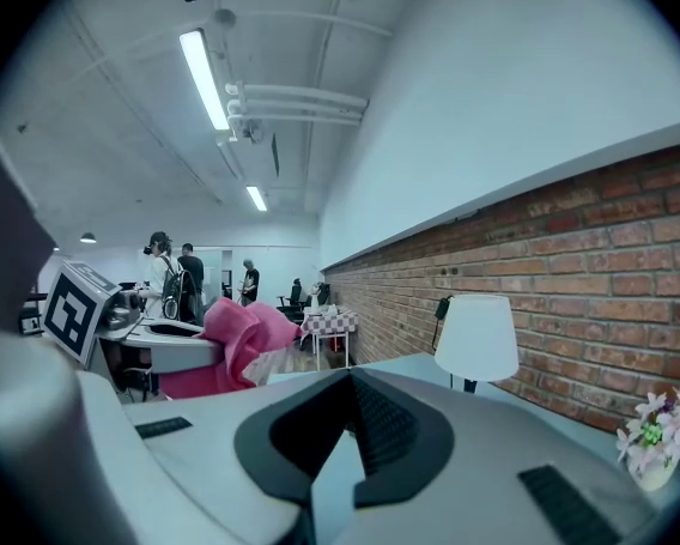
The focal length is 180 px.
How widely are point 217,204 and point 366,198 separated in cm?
457.2

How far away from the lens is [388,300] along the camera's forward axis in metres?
1.314

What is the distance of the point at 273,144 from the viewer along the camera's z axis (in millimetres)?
1898

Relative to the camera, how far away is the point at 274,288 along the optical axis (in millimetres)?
4380

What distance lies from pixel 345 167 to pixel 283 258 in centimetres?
298.9

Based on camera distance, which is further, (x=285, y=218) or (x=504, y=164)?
(x=285, y=218)

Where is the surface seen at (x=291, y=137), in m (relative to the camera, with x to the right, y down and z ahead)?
(-0.683, -1.826, 2.091)

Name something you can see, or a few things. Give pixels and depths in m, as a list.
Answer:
- cloth [241,341]: 0.159 m

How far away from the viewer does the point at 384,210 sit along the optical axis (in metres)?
1.086

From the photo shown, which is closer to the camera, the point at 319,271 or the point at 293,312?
the point at 293,312

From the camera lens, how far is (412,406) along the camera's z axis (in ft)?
0.204

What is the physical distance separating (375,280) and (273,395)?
152.5cm

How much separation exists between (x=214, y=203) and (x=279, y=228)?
191.3cm

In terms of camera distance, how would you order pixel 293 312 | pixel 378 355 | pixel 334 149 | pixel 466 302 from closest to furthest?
pixel 466 302 → pixel 378 355 → pixel 334 149 → pixel 293 312

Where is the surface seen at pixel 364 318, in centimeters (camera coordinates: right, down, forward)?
(25.0, 47.0, 180.8)

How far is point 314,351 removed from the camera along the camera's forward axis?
2.546 metres

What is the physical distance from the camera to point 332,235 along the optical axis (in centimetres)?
286.0

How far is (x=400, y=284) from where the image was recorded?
45.47 inches
